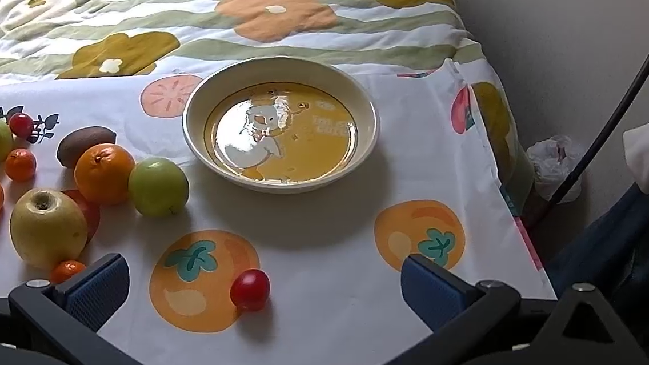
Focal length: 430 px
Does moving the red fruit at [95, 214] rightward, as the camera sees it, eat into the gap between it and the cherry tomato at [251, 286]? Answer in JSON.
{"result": "yes"}
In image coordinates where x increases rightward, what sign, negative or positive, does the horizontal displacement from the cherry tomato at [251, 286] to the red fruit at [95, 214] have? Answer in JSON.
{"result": "negative"}
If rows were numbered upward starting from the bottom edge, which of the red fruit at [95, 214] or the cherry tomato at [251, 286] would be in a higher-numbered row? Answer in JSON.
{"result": "the red fruit"}
